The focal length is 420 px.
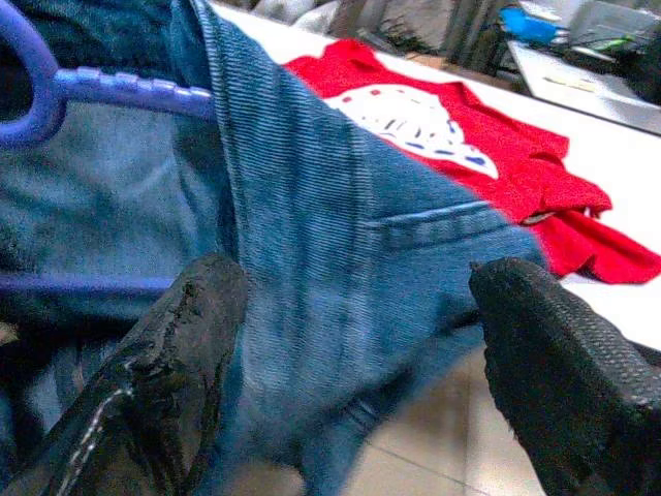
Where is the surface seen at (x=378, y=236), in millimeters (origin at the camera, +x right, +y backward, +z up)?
(17, -129, 1)

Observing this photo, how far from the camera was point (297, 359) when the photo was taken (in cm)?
13.4

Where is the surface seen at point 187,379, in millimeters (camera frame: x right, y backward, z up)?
(-21, -65, -22)

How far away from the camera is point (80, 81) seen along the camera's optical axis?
0.384ft

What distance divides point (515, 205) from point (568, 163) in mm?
312

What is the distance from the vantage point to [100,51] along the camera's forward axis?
0.440 feet

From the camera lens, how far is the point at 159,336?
6.5cm

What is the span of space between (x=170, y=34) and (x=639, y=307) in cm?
43.1

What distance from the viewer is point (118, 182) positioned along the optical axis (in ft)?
0.566

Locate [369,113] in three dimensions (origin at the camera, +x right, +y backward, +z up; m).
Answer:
(0.055, -0.508, 0.154)

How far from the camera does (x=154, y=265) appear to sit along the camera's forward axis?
0.177 metres

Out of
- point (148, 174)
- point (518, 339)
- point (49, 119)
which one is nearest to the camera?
point (518, 339)

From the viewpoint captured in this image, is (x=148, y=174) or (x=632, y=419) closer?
(x=632, y=419)

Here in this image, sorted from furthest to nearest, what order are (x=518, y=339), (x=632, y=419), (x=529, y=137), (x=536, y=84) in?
(x=536, y=84) → (x=529, y=137) → (x=518, y=339) → (x=632, y=419)

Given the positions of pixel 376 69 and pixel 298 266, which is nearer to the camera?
pixel 298 266

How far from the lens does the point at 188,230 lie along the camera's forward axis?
0.172m

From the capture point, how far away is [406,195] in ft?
0.422

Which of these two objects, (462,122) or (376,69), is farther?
(376,69)

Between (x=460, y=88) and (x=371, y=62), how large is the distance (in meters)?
0.163

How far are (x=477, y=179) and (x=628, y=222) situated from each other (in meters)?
0.243

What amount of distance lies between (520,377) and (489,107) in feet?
2.258

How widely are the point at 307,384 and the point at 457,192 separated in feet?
0.259

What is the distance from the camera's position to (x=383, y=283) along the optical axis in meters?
0.133
